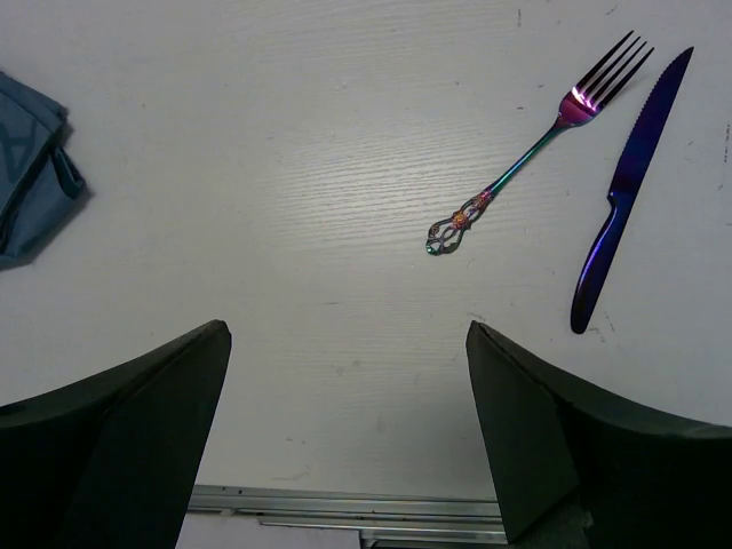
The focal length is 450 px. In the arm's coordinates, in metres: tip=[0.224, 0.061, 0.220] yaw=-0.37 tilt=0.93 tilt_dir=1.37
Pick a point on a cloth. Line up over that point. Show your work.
Cloth: pixel (41, 183)
Going straight down, the gripper lands at: (416, 309)
Offset right in the image ≈ -0.354 m
Offset up in the image ≈ 0.113 m
Image right, in the arm's axes = (cos(yaw), sin(yaw)) = (cos(-0.37), sin(-0.37)) = (0.932, -0.362)
Image up, in the arm's axes = (-sin(yaw), cos(yaw)) = (0.362, 0.932)
Move = offset right × image right + offset up × image up = -0.354 × (0.932, -0.362) + 0.113 × (0.362, 0.932) = (-0.289, 0.233) m
New position = tip + move = (0.224, 0.061) + (-0.289, 0.233) = (-0.065, 0.294) m
Distance to move = √((-0.289)² + 0.233²) = 0.371 m
Lined up before the move (within 0.02 m)? 0.371 ≥ 0.02, so no
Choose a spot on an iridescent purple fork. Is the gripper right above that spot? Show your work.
Iridescent purple fork: pixel (590, 96)
Going straight down, the gripper lands at: (416, 309)
Offset right in the image ≈ 0.126 m
Offset up in the image ≈ 0.158 m
Image right, in the arm's axes = (cos(yaw), sin(yaw)) = (cos(-0.37), sin(-0.37)) = (0.932, -0.362)
Image up, in the arm's axes = (-sin(yaw), cos(yaw)) = (0.362, 0.932)
Move = offset right × image right + offset up × image up = 0.126 × (0.932, -0.362) + 0.158 × (0.362, 0.932) = (0.175, 0.102) m
New position = tip + move = (0.224, 0.061) + (0.175, 0.102) = (0.399, 0.163) m
Distance to move = √(0.175² + 0.102²) = 0.203 m
Lined up (within 0.02 m)? 0.203 ≥ 0.02, so no
